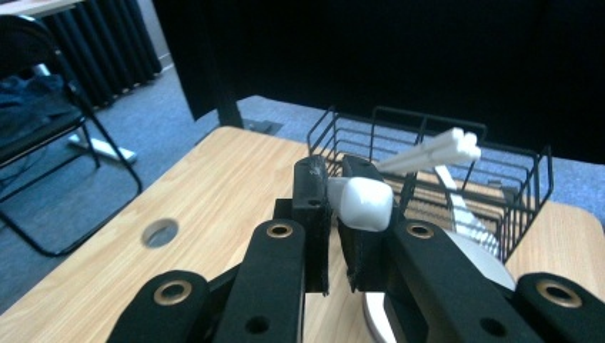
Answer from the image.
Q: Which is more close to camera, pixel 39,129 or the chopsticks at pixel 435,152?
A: chopsticks at pixel 435,152
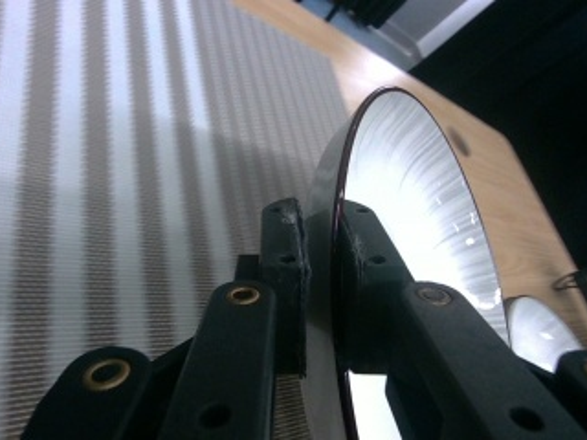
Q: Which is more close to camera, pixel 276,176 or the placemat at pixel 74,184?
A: placemat at pixel 74,184
